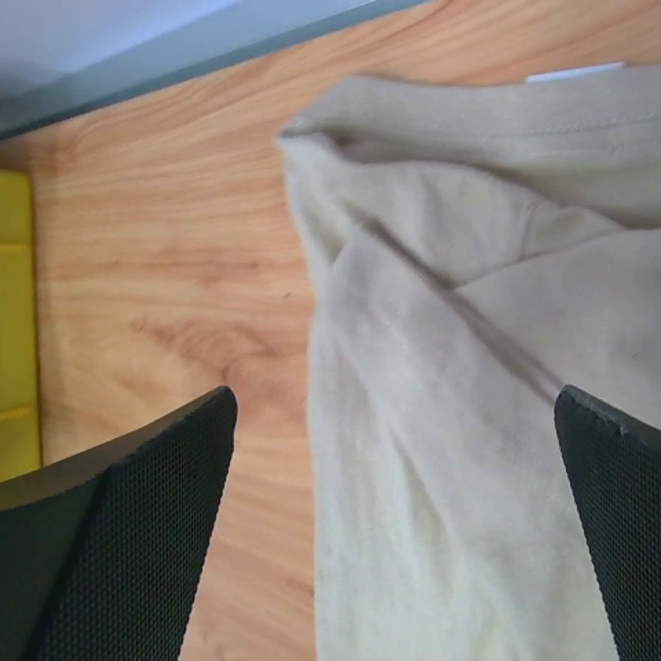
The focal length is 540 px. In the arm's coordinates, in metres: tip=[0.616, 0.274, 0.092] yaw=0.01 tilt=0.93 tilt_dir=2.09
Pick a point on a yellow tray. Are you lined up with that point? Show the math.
Yellow tray: pixel (0, 309)
Where the gripper would land if lowered vertically: (486, 370)
Gap right in the image ≈ -0.358 m
Gap up in the image ≈ 0.016 m
Image right, in the arm's axes = (cos(yaw), sin(yaw)) = (cos(0.01), sin(0.01)) = (1.000, 0.010)
Image up, in the arm's axes = (-sin(yaw), cos(yaw)) = (-0.010, 1.000)
Move = gap right · image right + gap up · image up = -0.358 · (1.000, 0.010) + 0.016 · (-0.010, 1.000) = (-0.358, 0.012) m
Goal = tip + move = (0.616, 0.274) + (-0.358, 0.012) = (0.258, 0.286) m
Distance to move = √((-0.358)² + 0.012²) = 0.358 m
Lined up (within 0.02 m)? 0.358 ≥ 0.02, so no
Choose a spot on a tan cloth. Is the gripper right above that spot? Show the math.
Tan cloth: pixel (624, 234)
Where the gripper would land if lowered vertically: (486, 370)
Gap right in the image ≈ 0.047 m
Gap up in the image ≈ 0.048 m
Image right, in the arm's axes = (cos(yaw), sin(yaw)) = (cos(0.01), sin(0.01)) = (1.000, 0.010)
Image up, in the arm's axes = (-sin(yaw), cos(yaw)) = (-0.010, 1.000)
Move = gap right · image right + gap up · image up = 0.047 · (1.000, 0.010) + 0.048 · (-0.010, 1.000) = (0.047, 0.048) m
Goal = tip + move = (0.616, 0.274) + (0.047, 0.048) = (0.663, 0.322) m
Distance to move = √(0.047² + 0.048²) = 0.067 m
Lined up (within 0.02 m)? 0.067 ≥ 0.02, so no
